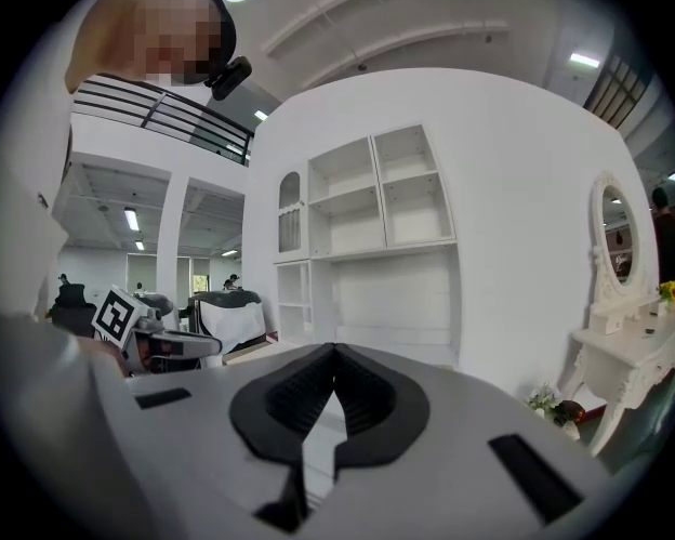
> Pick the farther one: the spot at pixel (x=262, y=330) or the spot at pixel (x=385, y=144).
I'd go with the spot at pixel (x=262, y=330).
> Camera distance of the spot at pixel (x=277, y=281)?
38.8 inches, roughly.
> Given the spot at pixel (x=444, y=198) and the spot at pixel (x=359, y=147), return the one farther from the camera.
I'd go with the spot at pixel (x=359, y=147).
